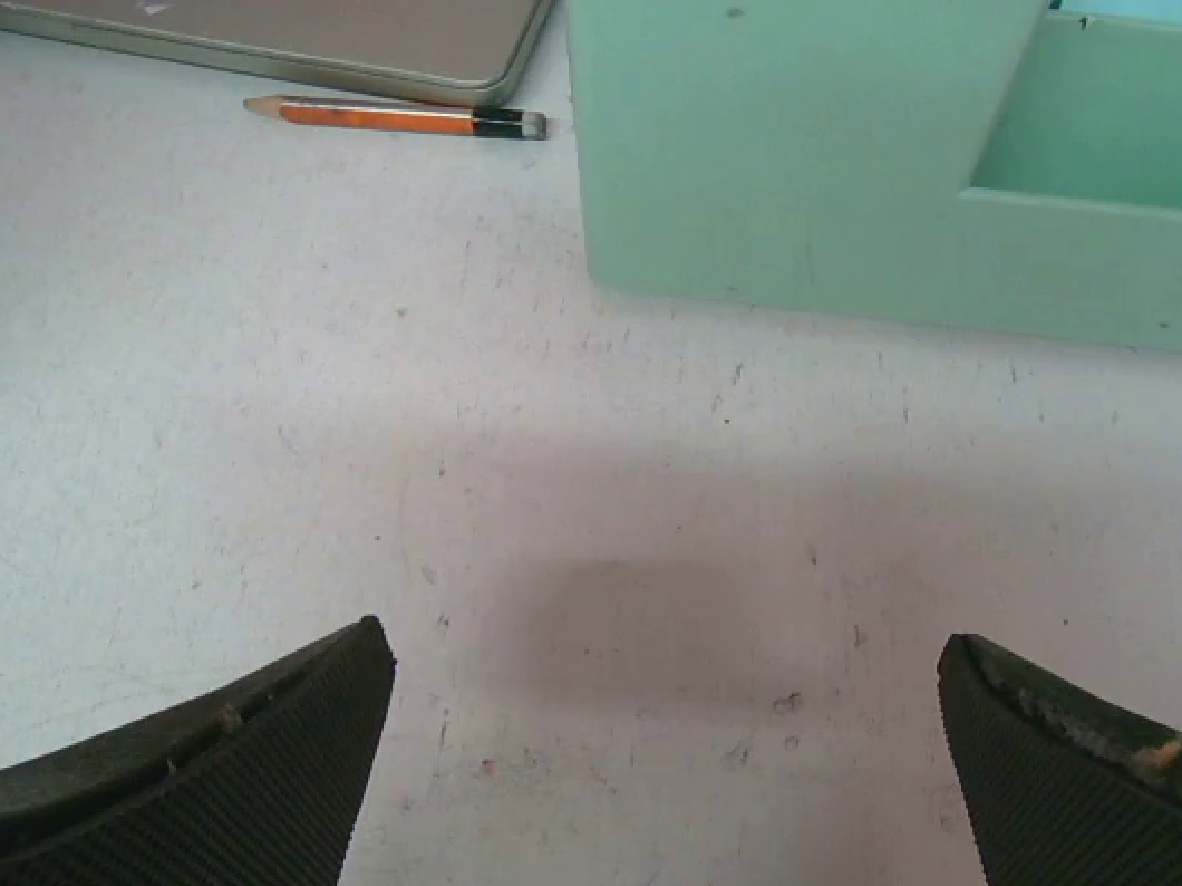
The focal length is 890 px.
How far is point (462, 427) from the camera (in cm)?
20.9
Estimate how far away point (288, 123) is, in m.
0.248
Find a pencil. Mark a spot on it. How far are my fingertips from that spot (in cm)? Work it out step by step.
Where the fingertips would meet: pixel (664, 648), depth ≈ 14.9 cm
Pencil: pixel (398, 114), depth ≈ 24.5 cm
Forward = object depth - fingertip depth = 24.5 - 14.9 = 9.6 cm
Right of the fingertips ≈ -7.5 cm
Down from the fingertips ≈ -13.7 cm
Straight-line distance = √(forward² + right² + down²) = √(9.6² + (-7.5)² + (-13.7)²) = 18.3 cm
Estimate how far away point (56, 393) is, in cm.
20.9
